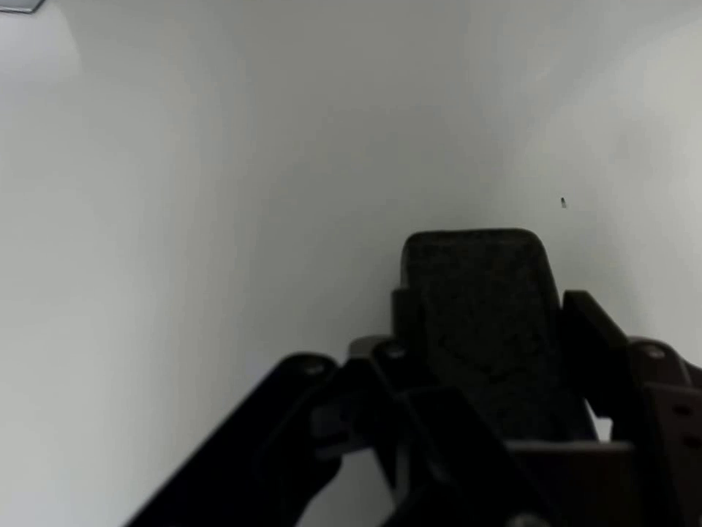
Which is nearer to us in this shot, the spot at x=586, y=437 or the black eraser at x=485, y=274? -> spot at x=586, y=437
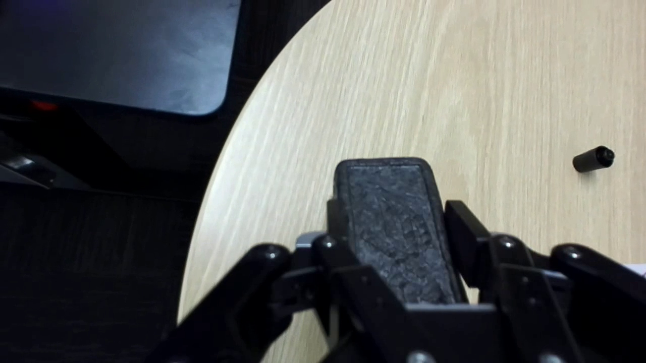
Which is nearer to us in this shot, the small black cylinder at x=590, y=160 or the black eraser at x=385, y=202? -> black eraser
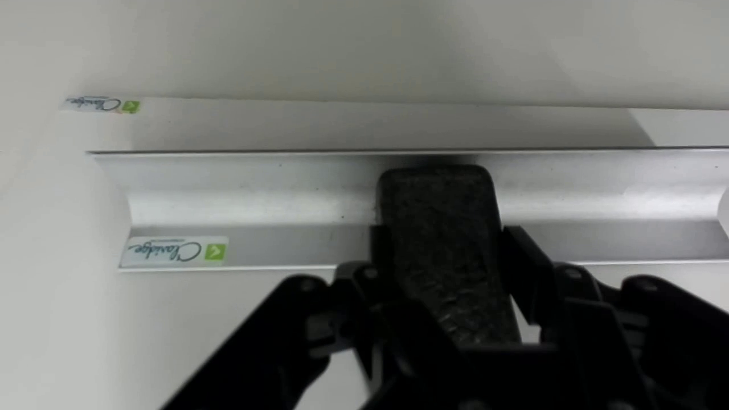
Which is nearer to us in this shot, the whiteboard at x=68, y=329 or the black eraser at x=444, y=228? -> black eraser
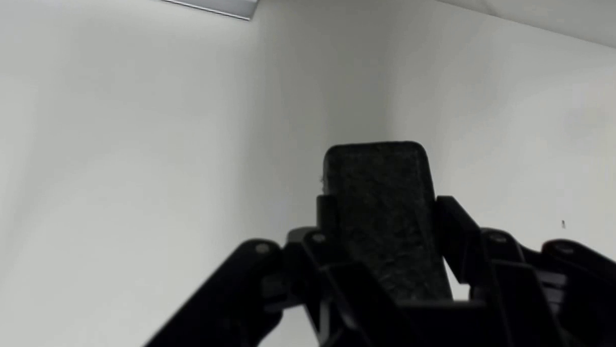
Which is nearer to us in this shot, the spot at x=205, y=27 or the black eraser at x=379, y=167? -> black eraser at x=379, y=167
